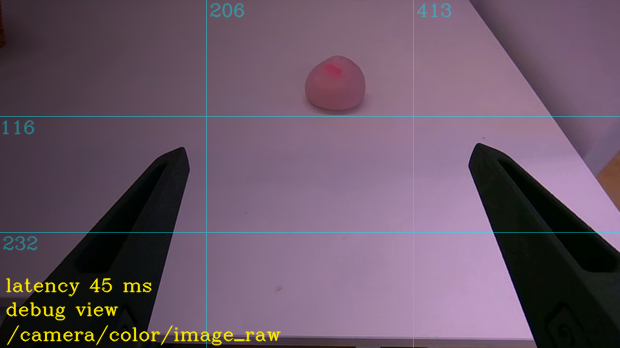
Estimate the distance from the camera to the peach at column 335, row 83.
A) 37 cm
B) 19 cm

A

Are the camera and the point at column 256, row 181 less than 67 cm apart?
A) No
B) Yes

B

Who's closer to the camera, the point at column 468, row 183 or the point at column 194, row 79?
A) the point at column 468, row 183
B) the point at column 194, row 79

A

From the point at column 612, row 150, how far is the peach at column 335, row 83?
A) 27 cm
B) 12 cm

A

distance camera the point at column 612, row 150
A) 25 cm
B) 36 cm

B

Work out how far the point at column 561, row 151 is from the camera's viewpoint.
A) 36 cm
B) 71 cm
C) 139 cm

A

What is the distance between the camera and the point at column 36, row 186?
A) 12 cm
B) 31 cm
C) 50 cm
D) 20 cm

B

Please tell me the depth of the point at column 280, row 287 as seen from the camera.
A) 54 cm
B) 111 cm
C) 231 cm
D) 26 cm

D

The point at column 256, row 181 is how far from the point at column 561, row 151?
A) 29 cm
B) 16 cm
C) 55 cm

A

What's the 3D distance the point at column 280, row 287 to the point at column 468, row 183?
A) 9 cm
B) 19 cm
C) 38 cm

B

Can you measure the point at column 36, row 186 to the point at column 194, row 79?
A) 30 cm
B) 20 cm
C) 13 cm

B

